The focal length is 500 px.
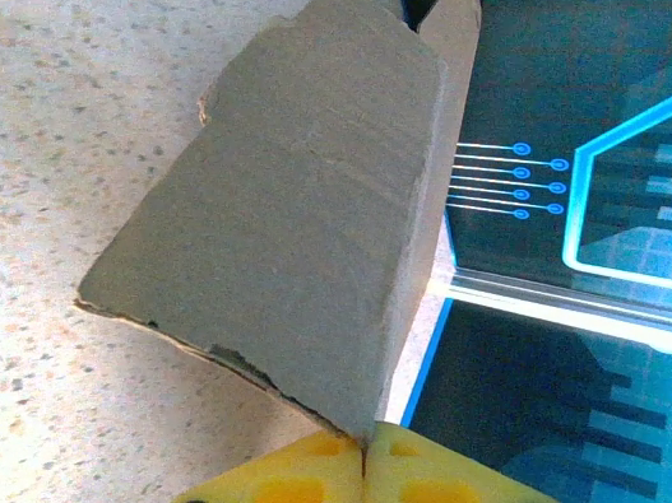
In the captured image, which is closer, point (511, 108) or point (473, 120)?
point (511, 108)

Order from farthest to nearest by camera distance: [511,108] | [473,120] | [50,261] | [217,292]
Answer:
[473,120], [511,108], [50,261], [217,292]

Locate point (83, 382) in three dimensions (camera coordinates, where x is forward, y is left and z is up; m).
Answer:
(0.203, 0.103, -0.054)

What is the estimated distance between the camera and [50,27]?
0.170 m

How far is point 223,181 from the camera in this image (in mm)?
99

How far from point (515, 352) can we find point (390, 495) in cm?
69.3

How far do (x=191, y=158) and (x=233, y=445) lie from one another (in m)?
0.250

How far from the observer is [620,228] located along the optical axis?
21.73 inches

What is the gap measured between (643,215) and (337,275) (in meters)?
0.540

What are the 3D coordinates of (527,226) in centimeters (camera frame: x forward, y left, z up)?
(61.6, -24.1, 3.2)

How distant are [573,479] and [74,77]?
0.659 meters

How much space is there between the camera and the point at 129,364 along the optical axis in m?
0.223

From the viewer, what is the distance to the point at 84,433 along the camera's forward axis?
0.683 feet

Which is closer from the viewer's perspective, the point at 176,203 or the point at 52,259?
the point at 176,203

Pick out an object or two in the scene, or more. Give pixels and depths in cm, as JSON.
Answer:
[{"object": "cardboard", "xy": [293, 208], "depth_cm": 10.4}]

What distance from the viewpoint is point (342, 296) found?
98 millimetres

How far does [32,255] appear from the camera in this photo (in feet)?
0.581

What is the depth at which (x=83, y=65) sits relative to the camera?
7.16 inches
